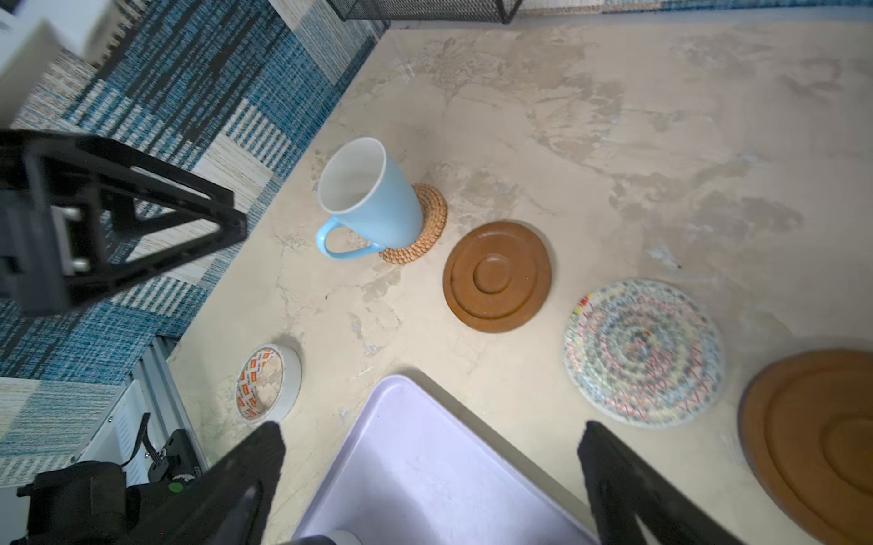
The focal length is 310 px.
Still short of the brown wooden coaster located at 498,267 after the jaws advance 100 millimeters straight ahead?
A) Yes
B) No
A
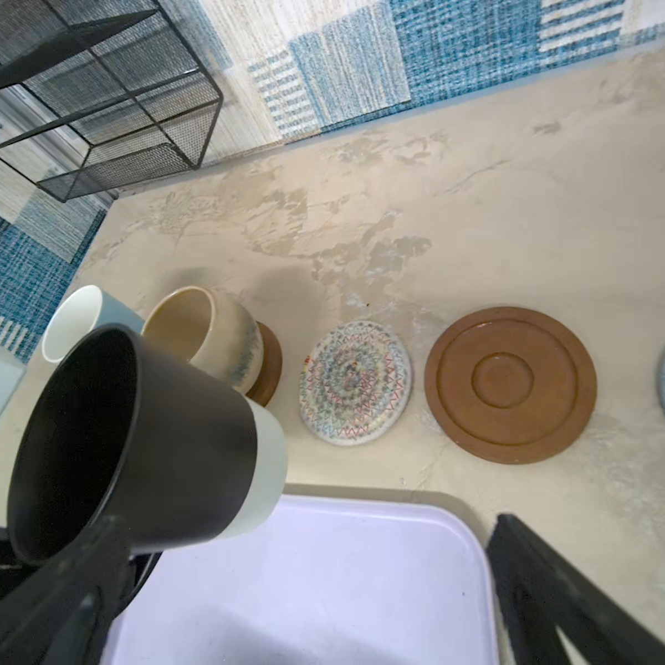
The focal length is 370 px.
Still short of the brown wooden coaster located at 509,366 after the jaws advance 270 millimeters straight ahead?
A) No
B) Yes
A
